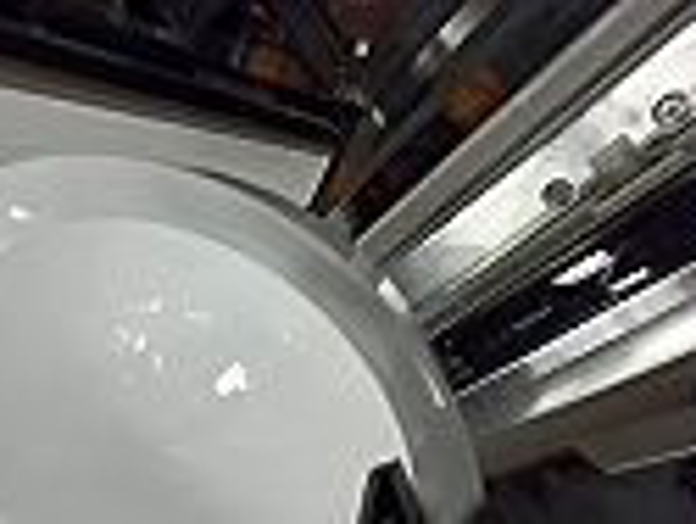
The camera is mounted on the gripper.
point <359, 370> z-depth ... 15 cm
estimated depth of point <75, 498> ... 19 cm
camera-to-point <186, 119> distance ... 65 cm
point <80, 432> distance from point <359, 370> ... 12 cm
